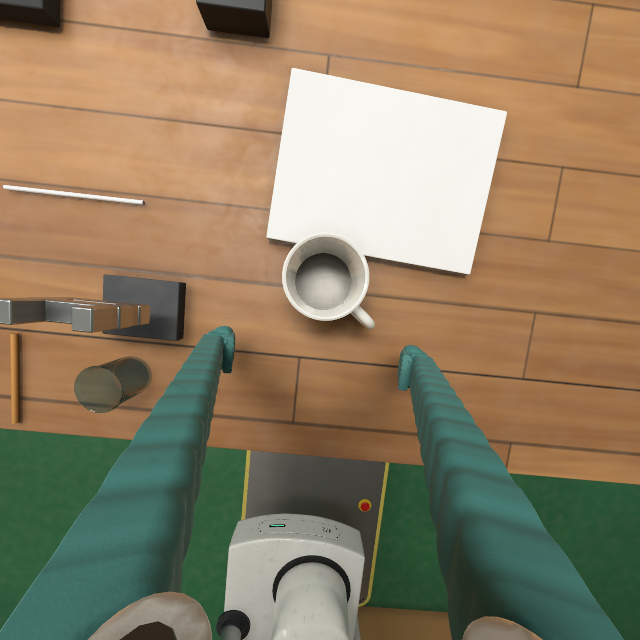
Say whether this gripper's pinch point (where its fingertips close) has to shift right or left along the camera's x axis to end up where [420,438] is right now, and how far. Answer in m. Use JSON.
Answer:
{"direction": "right", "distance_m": 0.064}

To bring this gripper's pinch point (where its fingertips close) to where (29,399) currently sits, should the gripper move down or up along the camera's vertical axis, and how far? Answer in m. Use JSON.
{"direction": "down", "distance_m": 0.073}

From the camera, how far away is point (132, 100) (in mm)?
327

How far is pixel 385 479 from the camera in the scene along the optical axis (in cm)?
91.3

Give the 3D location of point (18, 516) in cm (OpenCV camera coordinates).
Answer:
(-144.3, 94.0, 120.5)

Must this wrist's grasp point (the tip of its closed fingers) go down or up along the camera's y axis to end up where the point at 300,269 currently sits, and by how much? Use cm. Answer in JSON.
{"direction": "up", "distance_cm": 11.1}

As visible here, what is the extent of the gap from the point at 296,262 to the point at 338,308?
7.7 cm

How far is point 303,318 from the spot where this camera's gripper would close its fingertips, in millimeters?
76

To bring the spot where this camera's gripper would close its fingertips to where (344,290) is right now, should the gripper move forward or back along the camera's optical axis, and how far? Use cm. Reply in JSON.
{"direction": "forward", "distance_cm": 5.0}

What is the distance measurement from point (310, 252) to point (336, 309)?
0.08m

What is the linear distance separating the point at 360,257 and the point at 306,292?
0.11 meters

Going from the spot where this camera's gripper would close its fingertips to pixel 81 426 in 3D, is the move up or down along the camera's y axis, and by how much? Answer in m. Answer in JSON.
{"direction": "down", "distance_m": 0.115}

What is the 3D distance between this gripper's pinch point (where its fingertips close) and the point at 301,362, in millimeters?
72

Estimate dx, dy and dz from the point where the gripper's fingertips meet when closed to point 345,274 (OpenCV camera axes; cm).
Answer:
(3.8, -10.4, 4.7)

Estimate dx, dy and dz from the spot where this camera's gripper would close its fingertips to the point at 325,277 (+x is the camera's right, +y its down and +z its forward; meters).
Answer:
(0.011, -0.100, 0.047)

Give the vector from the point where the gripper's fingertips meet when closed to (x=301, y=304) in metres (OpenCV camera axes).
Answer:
(-0.019, -0.060, -0.001)

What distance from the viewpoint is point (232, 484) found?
3.954 ft

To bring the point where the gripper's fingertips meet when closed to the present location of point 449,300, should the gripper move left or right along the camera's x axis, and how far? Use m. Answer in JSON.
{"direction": "right", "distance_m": 0.188}

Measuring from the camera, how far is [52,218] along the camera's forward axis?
340 mm

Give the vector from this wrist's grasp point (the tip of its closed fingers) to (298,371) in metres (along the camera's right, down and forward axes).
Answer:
(-0.028, 0.033, 0.066)
